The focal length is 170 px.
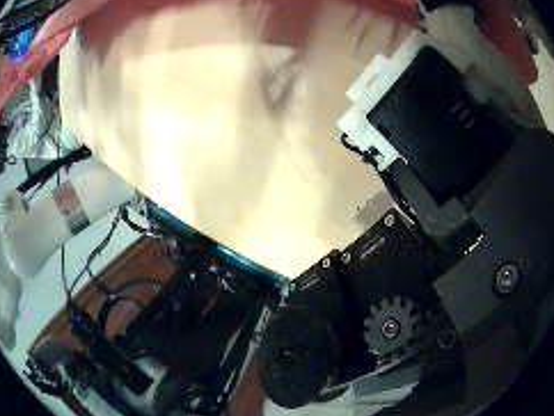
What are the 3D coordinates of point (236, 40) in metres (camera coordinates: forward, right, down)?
(0.076, -0.025, -0.107)

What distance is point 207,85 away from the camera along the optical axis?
10.0 cm

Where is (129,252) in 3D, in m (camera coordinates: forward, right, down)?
(1.222, -1.296, 0.456)

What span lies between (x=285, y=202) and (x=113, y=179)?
338 mm

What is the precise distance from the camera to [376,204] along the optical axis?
114 mm

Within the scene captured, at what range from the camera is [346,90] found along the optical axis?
0.261 feet

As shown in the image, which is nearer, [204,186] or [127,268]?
[204,186]

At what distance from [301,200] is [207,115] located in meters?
0.099

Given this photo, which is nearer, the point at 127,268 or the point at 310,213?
the point at 310,213

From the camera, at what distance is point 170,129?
0.436 feet

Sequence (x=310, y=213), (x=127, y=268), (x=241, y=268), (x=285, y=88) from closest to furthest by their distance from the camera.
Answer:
(x=285, y=88) → (x=310, y=213) → (x=241, y=268) → (x=127, y=268)

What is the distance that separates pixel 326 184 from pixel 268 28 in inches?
4.30

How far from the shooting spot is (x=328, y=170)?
0.111 m

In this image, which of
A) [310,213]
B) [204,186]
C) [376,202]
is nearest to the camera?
[376,202]

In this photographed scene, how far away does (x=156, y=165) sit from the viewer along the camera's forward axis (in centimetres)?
16.8

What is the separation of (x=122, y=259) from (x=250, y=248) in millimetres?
1672

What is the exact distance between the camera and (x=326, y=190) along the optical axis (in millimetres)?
121

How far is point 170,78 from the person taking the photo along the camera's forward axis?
103 mm

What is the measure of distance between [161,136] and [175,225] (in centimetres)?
23.1

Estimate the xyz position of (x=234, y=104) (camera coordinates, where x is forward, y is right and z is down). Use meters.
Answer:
(0.104, -0.029, -0.072)

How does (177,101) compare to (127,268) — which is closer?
(177,101)

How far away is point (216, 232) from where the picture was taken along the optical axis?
0.193 metres

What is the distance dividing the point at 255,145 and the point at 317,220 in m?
0.076
